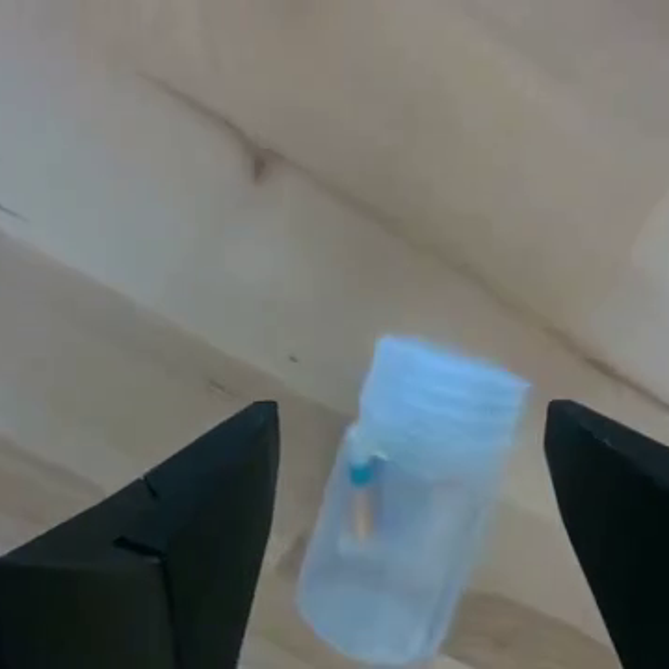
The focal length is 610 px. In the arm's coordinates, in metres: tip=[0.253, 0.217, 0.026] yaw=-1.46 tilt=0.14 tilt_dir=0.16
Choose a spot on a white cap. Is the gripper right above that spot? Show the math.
White cap: at (441, 398)
Where the gripper would land: (418, 387)
Gap right in the picture ≈ 0.006 m
Gap up in the picture ≈ -0.003 m
Picture right, in the arm's axes = (cos(yaw), sin(yaw)) = (cos(-1.46), sin(-1.46)) = (0.111, -0.994)
Picture up, in the arm's axes = (-sin(yaw), cos(yaw)) = (0.994, 0.111)
Move = gap right * picture right + gap up * picture up = 0.006 * (0.111, -0.994) + (-0.003) * (0.994, 0.111) = (-0.002, -0.006) m
New position = tip + move = (0.253, 0.217) + (-0.002, -0.006) = (0.251, 0.211) m
Length of the move = sqrt((-0.002)^2 + (-0.006)^2) = 0.006 m
Lined up (within 0.02 m)? 0.006 < 0.02, so yes
